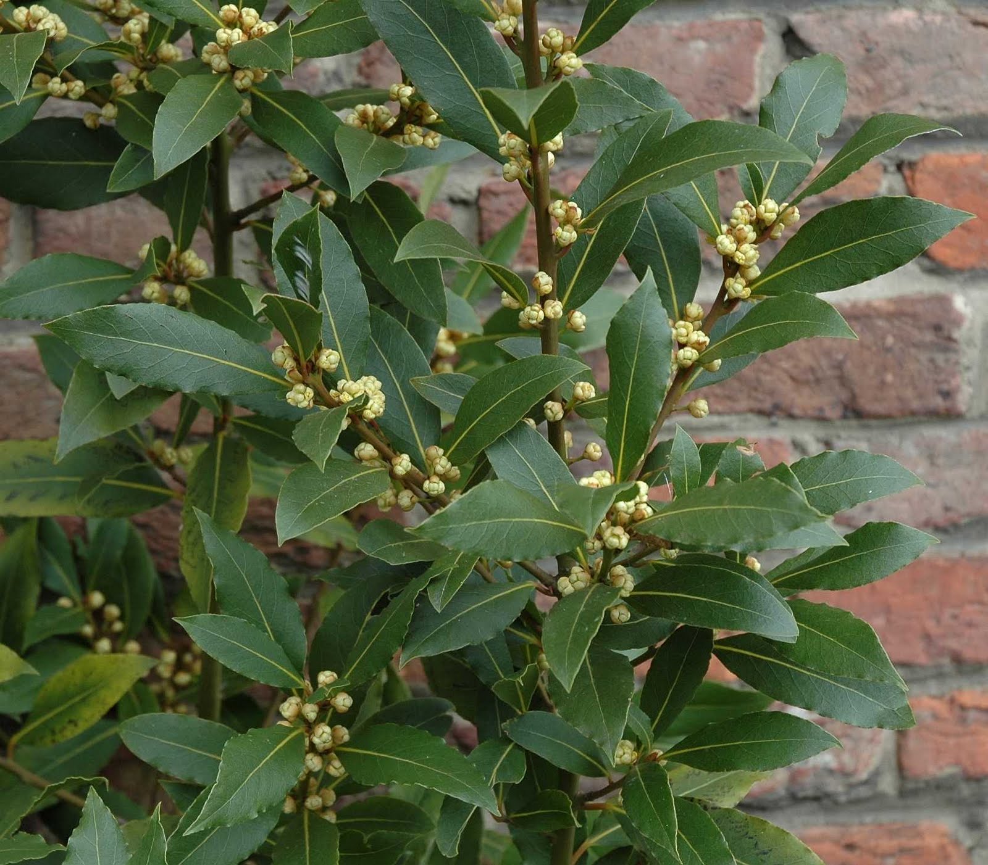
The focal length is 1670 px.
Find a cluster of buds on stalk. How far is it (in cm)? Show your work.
Location: (317, 743)
Opposite edges: (313, 812), (321, 672)
Size in the image = sqrt((321 - 313)^2 + (812 - 672)^2) = 140 px
Physical size ≈ 5.5 cm
Depth = focal length * physical size / size in the image = 1670 * 5.5 / 140 = 65.6 cm
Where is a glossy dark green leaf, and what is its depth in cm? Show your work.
Location: (167, 348)
Opposite edges: (47, 325), (284, 380)
Size in the image = sqrt((284 - 47)^2 + (380 - 325)^2) = 243 px
Physical size ≈ 8.8 cm
Depth = focal length * physical size / size in the image = 1670 * 8.8 / 243 = 60.5 cm
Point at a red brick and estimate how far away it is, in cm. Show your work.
Location: (862, 366)
Opposite edges: (711, 402), (961, 343)
Size in the image = sqrt((961 - 711)^2 + (402 - 343)^2) = 257 px
Physical size ≈ 15.3 cm
Depth = focal length * physical size / size in the image = 1670 * 15.3 / 257 = 99.4 cm
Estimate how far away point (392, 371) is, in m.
0.647
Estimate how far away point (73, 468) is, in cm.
81.9
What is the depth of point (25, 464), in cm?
81.8
